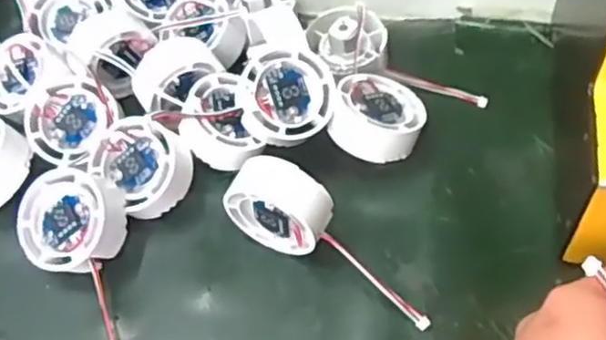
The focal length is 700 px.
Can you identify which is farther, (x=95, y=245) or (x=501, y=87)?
(x=501, y=87)

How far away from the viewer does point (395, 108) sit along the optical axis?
410 millimetres

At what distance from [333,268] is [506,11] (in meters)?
0.236

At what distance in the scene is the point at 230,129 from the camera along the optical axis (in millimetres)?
410

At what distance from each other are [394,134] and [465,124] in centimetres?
5.3

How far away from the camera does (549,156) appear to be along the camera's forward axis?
1.351 ft

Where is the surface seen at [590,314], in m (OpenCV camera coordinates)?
(0.114, 0.057, 0.279)

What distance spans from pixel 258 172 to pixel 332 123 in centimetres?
6.2

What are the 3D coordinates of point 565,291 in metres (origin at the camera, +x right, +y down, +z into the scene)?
(0.110, 0.051, 0.292)

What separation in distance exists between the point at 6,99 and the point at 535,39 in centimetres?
34.5

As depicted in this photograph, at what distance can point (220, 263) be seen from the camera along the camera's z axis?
15.28 inches

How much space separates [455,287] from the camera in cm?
36.2

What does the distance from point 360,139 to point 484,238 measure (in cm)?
8.7

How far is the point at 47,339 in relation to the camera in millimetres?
370

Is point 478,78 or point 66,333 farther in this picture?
point 478,78

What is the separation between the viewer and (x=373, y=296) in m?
0.360

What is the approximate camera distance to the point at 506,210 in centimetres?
39.0

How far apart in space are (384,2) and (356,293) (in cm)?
22.7

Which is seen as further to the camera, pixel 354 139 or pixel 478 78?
pixel 478 78

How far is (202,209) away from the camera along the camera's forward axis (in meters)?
0.406

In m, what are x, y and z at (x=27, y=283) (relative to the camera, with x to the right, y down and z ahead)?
(-0.151, 0.062, 0.384)
